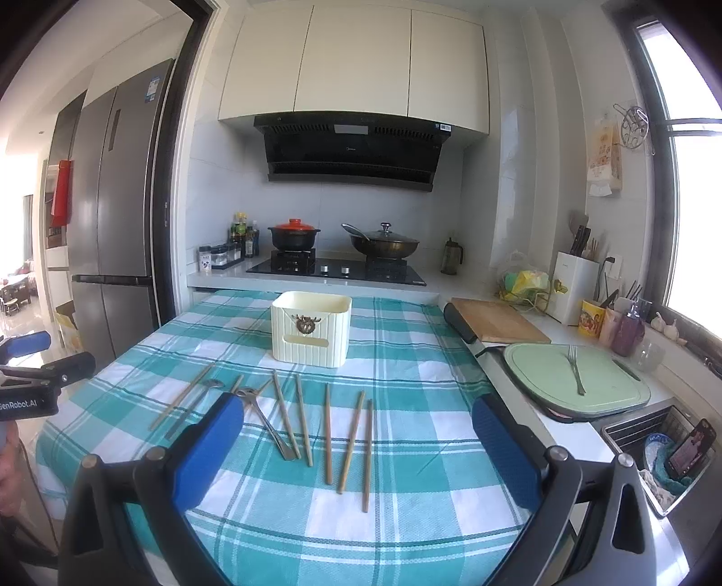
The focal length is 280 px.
1. How far is pixel (494, 331) beyond pixel (204, 512) as seen from the camera?
40.8 cm
2. Quick one: depth of pixel (168, 430)?
33.2 cm
3. Tell me the distance from the viewpoint to pixel (354, 154).
121.8 cm
4. How much distance separates the camera from pixel (158, 315)?
99.7 cm
5. At what distance from the camera does pixel (443, 389) appear?
52.0 cm
6. How far is pixel (381, 353) from where the picture was taken?
64.8 cm
